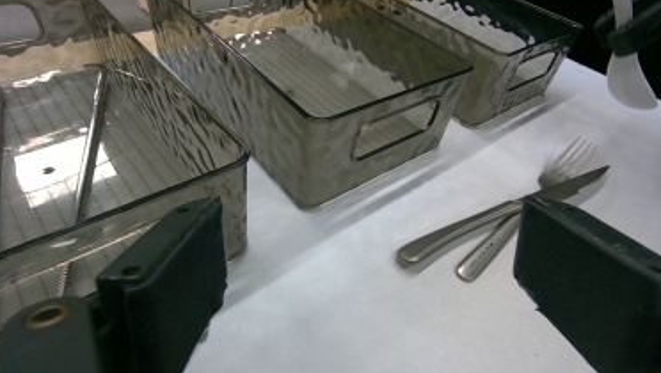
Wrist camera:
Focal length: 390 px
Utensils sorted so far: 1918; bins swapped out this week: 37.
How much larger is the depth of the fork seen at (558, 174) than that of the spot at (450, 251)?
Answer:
0.069 m
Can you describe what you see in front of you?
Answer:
I see a knife crossed over a fork on a white surface, with tinted see-through bins beside them and dark gripper fingers in the foreground.
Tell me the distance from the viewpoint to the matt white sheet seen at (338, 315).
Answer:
0.213 m
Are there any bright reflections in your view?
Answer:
Yes, glare in the left bin.
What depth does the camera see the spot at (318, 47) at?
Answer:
0.421 m
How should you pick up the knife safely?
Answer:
I should grip it by its handle and keep the blade pointed away from people.
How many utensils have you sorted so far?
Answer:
1918 utensils
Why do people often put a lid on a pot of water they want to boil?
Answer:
The lid traps heat, so the water boils sooner and less energy is used.
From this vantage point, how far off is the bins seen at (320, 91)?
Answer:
0.375 m
